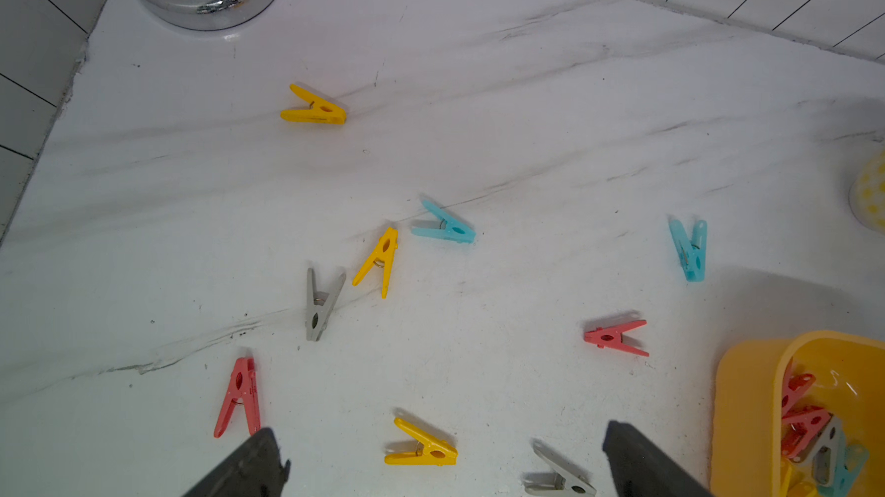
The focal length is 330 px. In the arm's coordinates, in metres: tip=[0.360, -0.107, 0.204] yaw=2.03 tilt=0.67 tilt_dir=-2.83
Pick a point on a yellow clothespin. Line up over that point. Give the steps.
Yellow clothespin: pixel (434, 452)
Where the gripper would land: (406, 358)
Error right in the picture ≈ 0.022 m
Error up in the picture ≈ -0.068 m
Picture right, in the arm's axes = (cos(yaw), sin(yaw)) = (cos(2.03), sin(2.03)) = (-0.443, 0.896)
Picture up, in the arm's axes = (-sin(yaw), cos(yaw)) = (-0.896, -0.443)
Move = error right × picture right + error up × picture up = 0.022 × (-0.443, 0.896) + (-0.068) × (-0.896, -0.443) = (0.051, 0.050) m
Target = tip + move = (0.360, -0.107) + (0.051, 0.050) = (0.411, -0.057) m
Distance to move = √(0.051² + 0.050²) = 0.071 m
Lined up before the move (within 0.02 m)? 0.071 ≥ 0.02, so no
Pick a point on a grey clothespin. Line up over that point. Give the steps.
Grey clothespin: pixel (321, 301)
Where the gripper would land: (406, 358)
Error right in the picture ≈ -0.072 m
Error up in the picture ≈ 0.044 m
Picture right, in the arm's axes = (cos(yaw), sin(yaw)) = (cos(2.03), sin(2.03)) = (-0.443, 0.896)
Picture up, in the arm's axes = (-sin(yaw), cos(yaw)) = (-0.896, -0.443)
Move = error right × picture right + error up × picture up = -0.072 × (-0.443, 0.896) + 0.044 × (-0.896, -0.443) = (-0.008, -0.084) m
Target = tip + move = (0.360, -0.107) + (-0.008, -0.084) = (0.352, -0.191) m
Distance to move = √((-0.008)² + (-0.084)²) = 0.084 m
Lined up before the move (within 0.02 m)? 0.084 ≥ 0.02, so no
